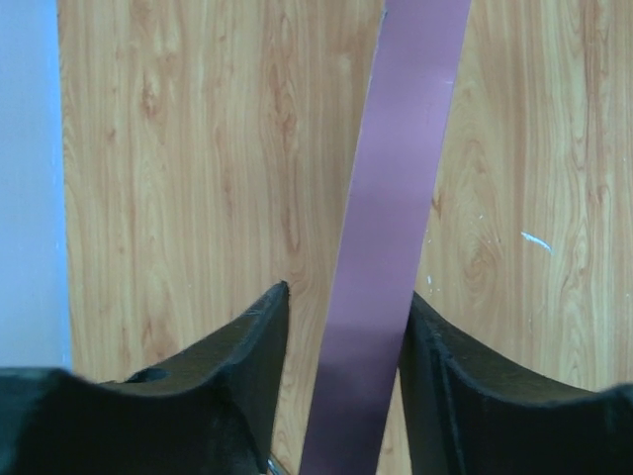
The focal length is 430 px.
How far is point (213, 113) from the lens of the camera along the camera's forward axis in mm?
512

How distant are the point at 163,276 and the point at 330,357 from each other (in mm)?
475

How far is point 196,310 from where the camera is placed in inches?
20.81

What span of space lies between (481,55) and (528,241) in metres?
0.182

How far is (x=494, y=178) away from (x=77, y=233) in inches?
21.03

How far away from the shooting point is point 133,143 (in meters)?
0.559

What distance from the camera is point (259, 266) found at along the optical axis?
49.4 cm

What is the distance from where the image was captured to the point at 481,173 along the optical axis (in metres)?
0.400

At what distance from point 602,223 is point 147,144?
0.512 meters

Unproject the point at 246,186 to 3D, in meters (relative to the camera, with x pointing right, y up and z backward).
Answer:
(-0.079, 0.058, -0.498)

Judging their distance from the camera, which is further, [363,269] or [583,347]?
[583,347]

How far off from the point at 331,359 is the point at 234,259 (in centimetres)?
40.7

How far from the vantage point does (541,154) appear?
379mm

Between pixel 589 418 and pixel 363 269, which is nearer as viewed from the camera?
pixel 589 418

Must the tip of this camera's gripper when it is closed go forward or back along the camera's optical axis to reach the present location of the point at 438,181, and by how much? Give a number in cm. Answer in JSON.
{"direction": "forward", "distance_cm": 26.6}

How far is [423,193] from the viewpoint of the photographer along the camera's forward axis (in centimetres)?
10.4

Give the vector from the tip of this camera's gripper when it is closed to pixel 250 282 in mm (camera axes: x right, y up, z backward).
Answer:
(-84, -33, -350)

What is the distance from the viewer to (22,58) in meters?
0.572

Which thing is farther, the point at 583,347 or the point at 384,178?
the point at 583,347

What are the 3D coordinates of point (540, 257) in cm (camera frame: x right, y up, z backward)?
(20.7, -1.9, -38.1)

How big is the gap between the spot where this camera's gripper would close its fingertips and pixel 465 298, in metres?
0.296

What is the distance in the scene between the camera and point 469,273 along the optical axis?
1.333 ft

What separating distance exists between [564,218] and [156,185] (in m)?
0.460

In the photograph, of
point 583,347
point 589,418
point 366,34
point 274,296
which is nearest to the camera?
point 589,418

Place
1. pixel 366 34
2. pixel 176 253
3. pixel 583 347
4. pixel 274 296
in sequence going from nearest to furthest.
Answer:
pixel 274 296
pixel 583 347
pixel 366 34
pixel 176 253

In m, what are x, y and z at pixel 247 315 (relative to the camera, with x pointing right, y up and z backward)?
(-0.018, -0.020, -0.112)

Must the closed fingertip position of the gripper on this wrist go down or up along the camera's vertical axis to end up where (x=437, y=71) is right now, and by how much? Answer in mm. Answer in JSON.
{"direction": "up", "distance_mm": 59}
